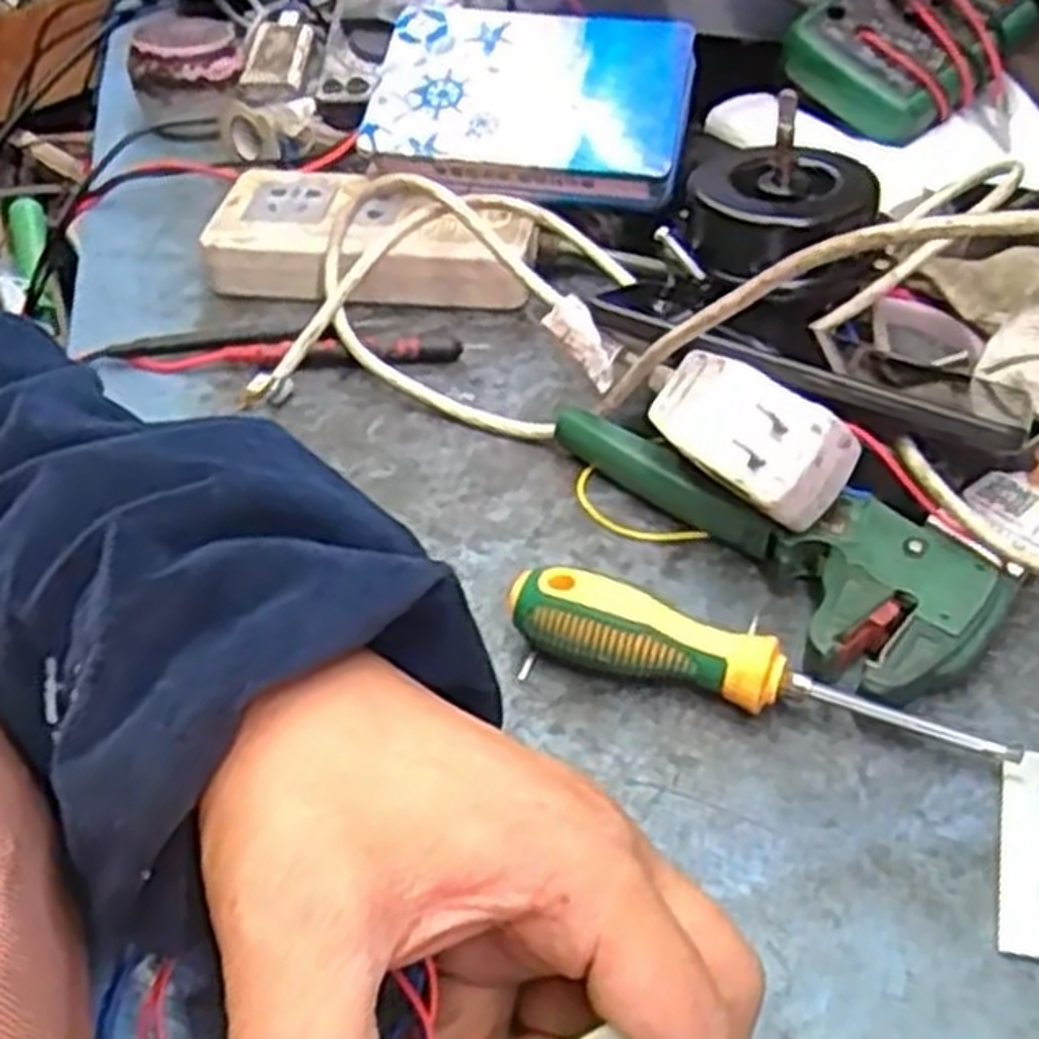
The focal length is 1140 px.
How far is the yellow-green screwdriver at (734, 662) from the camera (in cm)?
35.0
